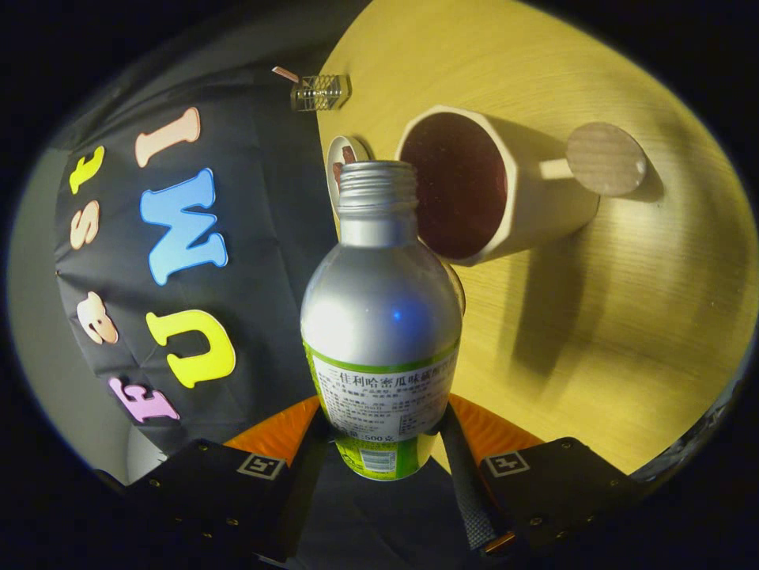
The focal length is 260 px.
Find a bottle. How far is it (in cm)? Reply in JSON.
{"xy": [382, 317], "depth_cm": 7.7}
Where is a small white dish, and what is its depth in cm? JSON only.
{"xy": [337, 157], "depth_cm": 45.0}
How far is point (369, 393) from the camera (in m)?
0.087
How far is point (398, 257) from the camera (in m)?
0.084
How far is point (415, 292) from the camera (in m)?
0.081
